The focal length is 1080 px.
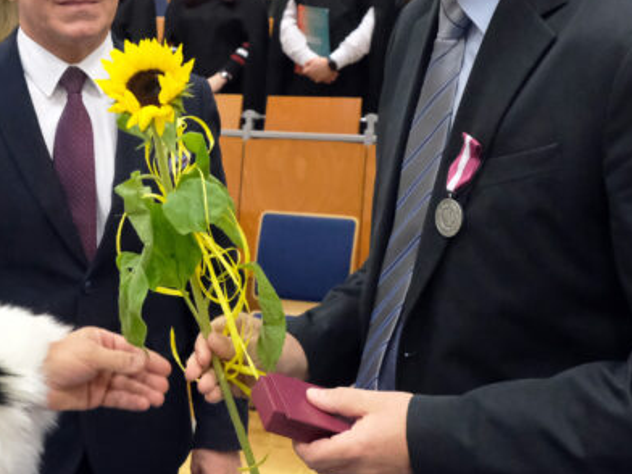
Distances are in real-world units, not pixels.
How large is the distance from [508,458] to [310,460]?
0.20 meters

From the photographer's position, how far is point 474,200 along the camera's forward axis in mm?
1183

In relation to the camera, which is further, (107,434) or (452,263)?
(107,434)

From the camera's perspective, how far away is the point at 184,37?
19.8ft

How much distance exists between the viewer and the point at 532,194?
3.76 feet

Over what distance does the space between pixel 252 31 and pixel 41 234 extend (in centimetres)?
433

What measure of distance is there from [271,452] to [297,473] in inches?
7.7

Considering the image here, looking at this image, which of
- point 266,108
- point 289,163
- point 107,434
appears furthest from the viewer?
point 266,108

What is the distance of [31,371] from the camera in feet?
4.60

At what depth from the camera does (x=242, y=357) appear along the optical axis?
1344 millimetres

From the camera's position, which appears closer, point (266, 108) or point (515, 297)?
point (515, 297)

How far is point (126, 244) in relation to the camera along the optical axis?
1.87 metres

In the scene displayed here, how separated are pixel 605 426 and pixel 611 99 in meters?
0.31

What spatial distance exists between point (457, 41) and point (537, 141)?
0.25 meters

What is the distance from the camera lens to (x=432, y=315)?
124 centimetres

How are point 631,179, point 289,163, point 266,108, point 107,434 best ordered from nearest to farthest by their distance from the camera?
1. point 631,179
2. point 107,434
3. point 289,163
4. point 266,108

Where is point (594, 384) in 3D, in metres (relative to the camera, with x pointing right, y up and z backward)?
(0.27, -0.14, -1.13)

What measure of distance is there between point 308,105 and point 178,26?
957mm

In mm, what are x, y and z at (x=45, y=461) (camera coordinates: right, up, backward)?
(-473, -397, -1861)

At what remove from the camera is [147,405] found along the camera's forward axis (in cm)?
154

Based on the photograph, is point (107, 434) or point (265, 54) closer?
point (107, 434)

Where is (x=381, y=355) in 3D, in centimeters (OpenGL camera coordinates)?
(8, -15, -137)

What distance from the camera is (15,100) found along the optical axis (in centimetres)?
187
